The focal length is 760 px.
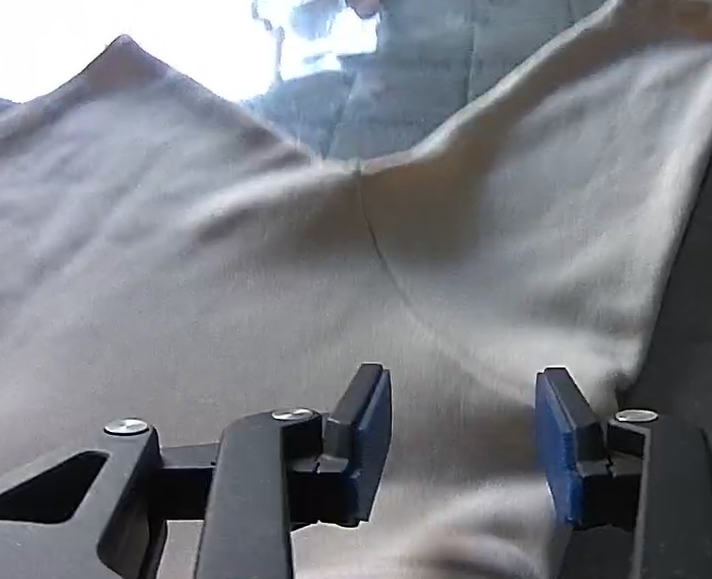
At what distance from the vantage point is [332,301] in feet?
0.73

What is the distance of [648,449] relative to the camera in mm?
93

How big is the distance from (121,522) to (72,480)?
1.3cm

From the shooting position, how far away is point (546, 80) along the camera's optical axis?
30.6 centimetres

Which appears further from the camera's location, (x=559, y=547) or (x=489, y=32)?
(x=489, y=32)

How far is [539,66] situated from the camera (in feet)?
1.01

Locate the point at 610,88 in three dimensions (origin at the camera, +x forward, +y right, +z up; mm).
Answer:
(305, 109, 86)

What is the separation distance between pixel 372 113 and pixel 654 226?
13.7 centimetres

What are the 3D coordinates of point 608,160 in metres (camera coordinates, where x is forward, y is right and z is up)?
(0.265, 0.092, 0.047)

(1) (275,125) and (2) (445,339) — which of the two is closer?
(2) (445,339)

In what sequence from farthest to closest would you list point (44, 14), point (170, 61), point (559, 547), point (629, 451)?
point (44, 14) > point (170, 61) > point (559, 547) > point (629, 451)

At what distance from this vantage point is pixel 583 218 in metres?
0.24

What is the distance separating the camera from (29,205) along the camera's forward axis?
0.962ft

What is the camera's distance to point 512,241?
238 millimetres

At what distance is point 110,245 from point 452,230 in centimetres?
12.1

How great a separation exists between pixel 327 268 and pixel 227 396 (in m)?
0.05

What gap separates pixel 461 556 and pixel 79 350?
13.4 centimetres

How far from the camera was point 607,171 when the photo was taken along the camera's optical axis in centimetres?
26.1

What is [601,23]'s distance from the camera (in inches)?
13.06

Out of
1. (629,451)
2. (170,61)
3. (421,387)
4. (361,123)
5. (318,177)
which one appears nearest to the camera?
(629,451)

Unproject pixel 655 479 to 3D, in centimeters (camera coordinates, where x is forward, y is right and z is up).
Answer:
(8.5, 3.5, -2.4)

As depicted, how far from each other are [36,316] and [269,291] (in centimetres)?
8.4

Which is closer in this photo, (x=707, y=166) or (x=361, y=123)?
(x=707, y=166)
